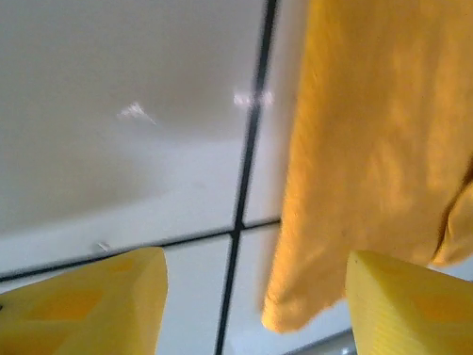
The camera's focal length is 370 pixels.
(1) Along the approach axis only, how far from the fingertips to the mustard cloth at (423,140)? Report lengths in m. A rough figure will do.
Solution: 0.06 m
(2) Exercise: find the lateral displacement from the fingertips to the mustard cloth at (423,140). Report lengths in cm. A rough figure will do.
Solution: right by 6 cm
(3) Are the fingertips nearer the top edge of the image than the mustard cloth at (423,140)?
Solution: no
